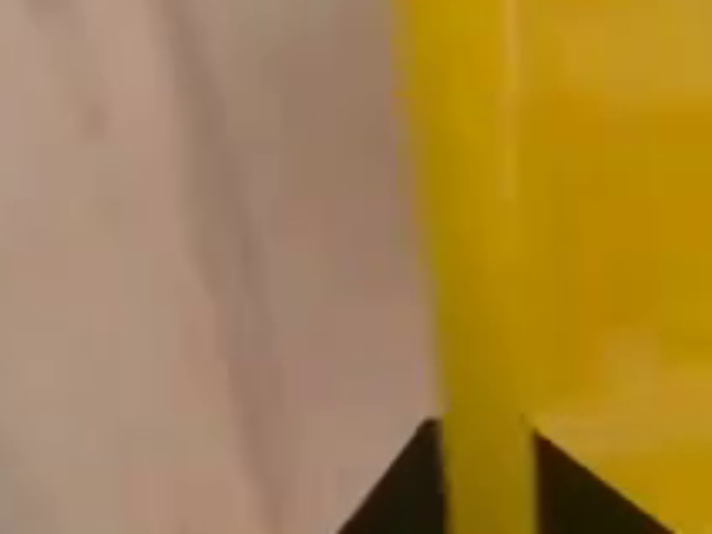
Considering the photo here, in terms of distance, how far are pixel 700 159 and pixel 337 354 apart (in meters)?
0.054

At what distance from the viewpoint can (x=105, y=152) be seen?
0.149 meters

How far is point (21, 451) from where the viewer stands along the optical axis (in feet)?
0.544

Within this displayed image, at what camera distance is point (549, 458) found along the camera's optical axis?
0.095 meters

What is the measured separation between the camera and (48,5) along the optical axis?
144mm

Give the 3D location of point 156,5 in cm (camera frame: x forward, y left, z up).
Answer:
(14.1, 2.6, 3.4)

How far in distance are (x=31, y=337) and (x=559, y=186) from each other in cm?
7.9

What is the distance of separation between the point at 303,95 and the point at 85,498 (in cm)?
7.1

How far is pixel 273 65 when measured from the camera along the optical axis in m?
0.141

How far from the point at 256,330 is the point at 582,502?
0.247 ft

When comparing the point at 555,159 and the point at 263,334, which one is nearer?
the point at 555,159

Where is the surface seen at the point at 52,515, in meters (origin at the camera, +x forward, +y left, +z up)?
(0.168, 0.047, -0.038)

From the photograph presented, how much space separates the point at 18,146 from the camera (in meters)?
0.151

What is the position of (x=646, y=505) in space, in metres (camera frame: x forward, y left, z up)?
(0.142, -0.038, -0.031)

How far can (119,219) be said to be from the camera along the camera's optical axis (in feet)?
0.496

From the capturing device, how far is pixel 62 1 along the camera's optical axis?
14.4 cm

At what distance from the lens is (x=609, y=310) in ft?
0.447

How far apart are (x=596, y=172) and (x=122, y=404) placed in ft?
0.249

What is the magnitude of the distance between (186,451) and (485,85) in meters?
0.070
